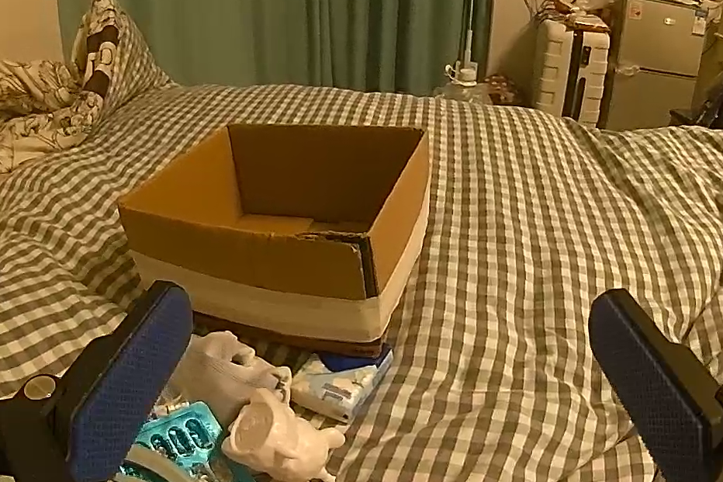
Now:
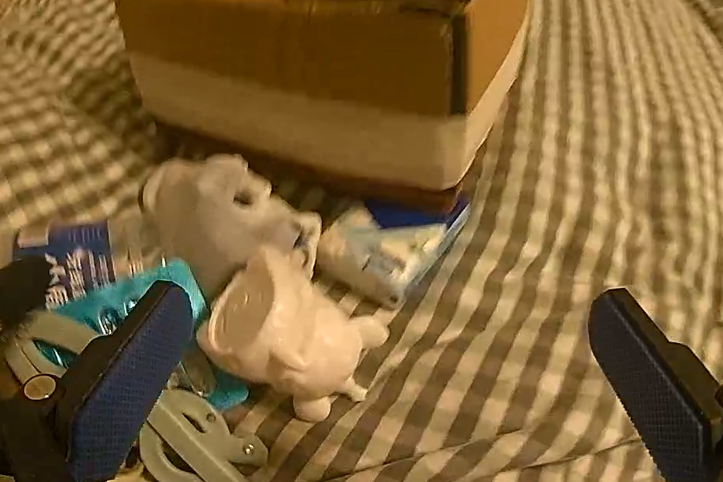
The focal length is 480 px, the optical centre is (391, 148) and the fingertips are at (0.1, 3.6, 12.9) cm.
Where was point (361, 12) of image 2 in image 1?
[302, 239]
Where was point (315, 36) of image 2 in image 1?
[273, 252]
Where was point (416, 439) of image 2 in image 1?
out of view
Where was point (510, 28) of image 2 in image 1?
[408, 224]
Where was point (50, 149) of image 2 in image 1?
[77, 325]
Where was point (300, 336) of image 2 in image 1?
[291, 439]
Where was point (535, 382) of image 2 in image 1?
[447, 459]
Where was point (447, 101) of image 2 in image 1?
[364, 290]
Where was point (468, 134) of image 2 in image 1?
[381, 307]
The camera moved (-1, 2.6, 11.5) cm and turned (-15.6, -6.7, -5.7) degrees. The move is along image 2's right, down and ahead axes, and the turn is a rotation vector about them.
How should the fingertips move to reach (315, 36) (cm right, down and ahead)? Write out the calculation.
Same point in image 1: (273, 252)
Lens distortion: too large to triangulate
Depth ≈ 19.8 cm
Right of the camera ≈ -3.2 cm
Down from the camera ≈ -4.8 cm
From the fingertips = (right, down, depth) − fingertips = (-3.2, -4.8, 19.8) − (0.1, 3.6, 12.9) = (-3.3, -8.4, 6.9) cm
Between the fingers? no
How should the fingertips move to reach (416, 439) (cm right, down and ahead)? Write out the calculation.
Same point in image 1: out of view, so can't triangulate
Depth ≈ 16.6 cm
Right of the camera ≈ 1.0 cm
Down from the camera ≈ 11.6 cm
From the fingertips = (right, down, depth) − fingertips = (1.0, 11.6, 16.6) − (0.1, 3.6, 12.9) = (0.9, 8.0, 3.7) cm
Between the fingers? no
